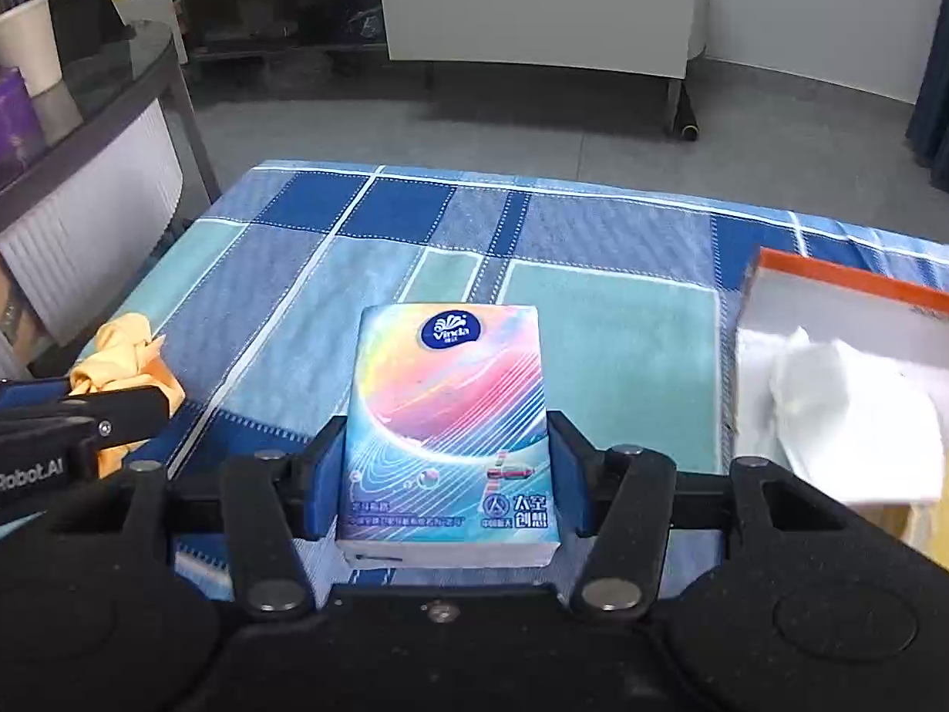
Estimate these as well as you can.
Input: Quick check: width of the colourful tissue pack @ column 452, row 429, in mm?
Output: Best guess: 44 mm.
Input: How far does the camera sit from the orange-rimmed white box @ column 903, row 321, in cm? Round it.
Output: Roughly 21 cm.
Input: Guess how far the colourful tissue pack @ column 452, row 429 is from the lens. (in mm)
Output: Roughly 123 mm from the viewpoint.
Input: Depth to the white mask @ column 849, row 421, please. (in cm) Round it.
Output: About 15 cm from the camera.
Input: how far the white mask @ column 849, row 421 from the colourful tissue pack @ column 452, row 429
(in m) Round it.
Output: About 0.14 m.
